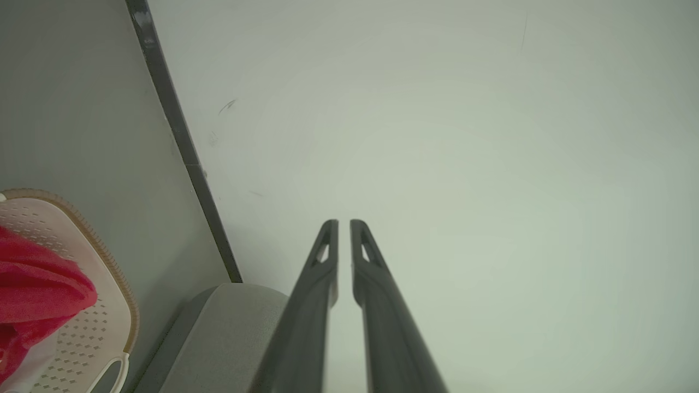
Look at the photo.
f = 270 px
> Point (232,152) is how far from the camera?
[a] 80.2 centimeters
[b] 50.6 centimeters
b
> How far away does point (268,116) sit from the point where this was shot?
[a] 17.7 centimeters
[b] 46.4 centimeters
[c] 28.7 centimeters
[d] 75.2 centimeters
b
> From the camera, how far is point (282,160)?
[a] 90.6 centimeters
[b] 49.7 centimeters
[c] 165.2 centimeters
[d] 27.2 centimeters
b
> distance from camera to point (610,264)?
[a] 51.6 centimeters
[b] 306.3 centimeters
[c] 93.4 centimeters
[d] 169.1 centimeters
a
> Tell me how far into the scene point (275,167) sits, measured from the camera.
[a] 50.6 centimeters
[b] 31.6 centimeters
a
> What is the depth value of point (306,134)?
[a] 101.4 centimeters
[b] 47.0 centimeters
b
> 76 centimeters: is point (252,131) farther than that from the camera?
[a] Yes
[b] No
b
